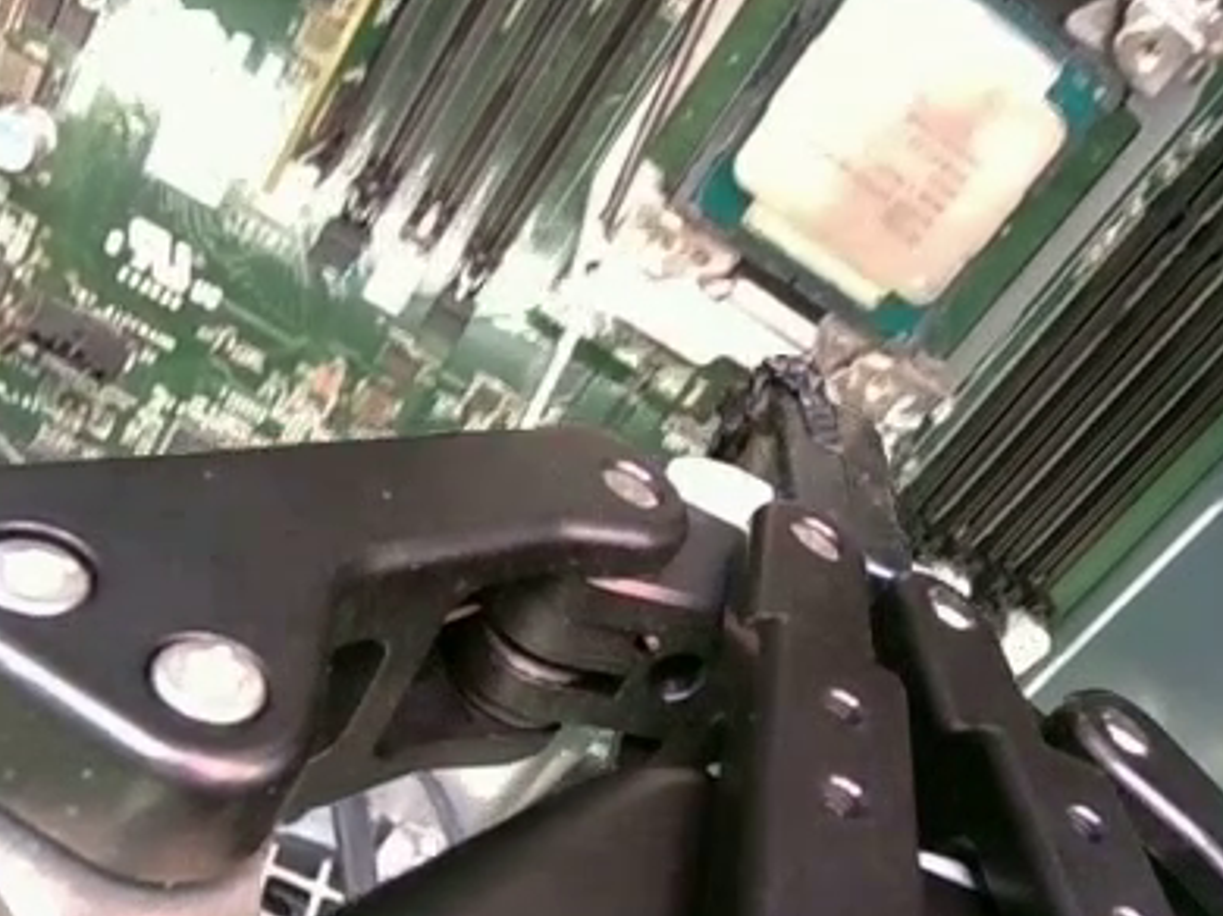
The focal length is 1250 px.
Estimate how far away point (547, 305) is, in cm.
22.3
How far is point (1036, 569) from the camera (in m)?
0.248
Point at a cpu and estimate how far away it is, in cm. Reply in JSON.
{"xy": [917, 133], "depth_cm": 20.0}
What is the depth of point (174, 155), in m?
0.208
